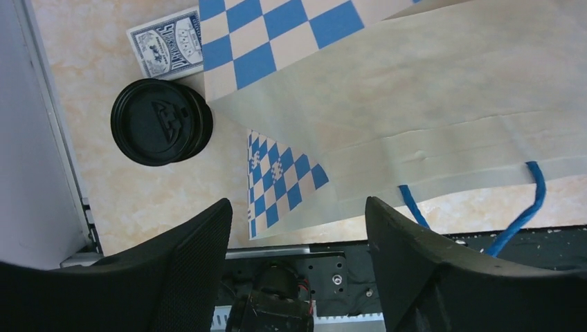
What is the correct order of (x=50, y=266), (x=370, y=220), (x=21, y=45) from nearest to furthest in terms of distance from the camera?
(x=370, y=220) → (x=21, y=45) → (x=50, y=266)

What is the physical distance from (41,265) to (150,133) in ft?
0.856

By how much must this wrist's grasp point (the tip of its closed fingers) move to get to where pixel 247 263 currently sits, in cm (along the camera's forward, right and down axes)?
(27.1, -7.2, 11.7)

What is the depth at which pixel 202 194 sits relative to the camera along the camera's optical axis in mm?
401

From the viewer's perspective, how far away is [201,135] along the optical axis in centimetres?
33.5

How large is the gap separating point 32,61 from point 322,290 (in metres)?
0.499

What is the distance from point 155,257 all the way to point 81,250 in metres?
0.489

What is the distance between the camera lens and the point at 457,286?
6.2 centimetres

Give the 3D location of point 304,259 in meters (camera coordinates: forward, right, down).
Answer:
(0.418, 0.009, 0.130)

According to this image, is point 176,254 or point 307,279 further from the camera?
point 307,279

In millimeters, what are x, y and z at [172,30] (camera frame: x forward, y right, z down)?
(332, -141, -151)

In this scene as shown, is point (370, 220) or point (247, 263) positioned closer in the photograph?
point (370, 220)

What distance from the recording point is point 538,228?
407mm

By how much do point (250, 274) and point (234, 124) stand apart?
210mm

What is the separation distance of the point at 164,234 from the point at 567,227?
0.520 m

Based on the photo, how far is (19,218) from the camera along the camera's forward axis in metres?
0.374

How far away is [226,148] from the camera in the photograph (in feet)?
1.261

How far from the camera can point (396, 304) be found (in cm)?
9.9

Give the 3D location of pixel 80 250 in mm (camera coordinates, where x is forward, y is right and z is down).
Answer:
(451, -332, 128)

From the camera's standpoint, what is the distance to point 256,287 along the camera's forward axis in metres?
0.377

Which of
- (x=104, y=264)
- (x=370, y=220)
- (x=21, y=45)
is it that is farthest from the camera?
(x=21, y=45)

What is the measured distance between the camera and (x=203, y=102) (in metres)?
0.349

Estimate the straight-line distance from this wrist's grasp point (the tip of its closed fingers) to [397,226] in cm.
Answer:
5.7

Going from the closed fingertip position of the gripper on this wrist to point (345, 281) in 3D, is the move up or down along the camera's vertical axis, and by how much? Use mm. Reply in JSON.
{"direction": "down", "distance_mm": 145}

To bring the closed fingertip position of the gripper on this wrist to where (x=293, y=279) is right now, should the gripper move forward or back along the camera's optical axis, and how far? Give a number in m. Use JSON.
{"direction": "forward", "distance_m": 0.265}

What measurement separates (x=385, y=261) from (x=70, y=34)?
16.96 inches

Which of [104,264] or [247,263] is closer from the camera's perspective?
[104,264]
